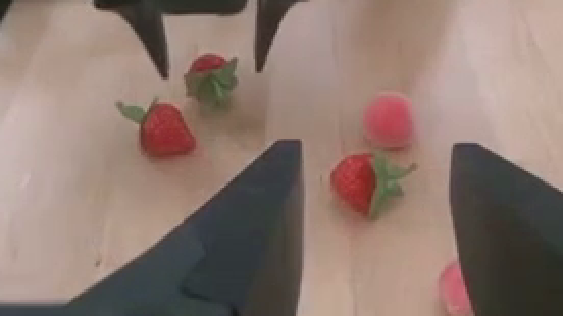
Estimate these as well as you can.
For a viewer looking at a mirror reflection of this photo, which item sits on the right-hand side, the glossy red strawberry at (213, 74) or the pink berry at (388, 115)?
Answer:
the glossy red strawberry
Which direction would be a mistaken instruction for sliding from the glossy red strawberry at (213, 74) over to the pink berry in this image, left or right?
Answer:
left
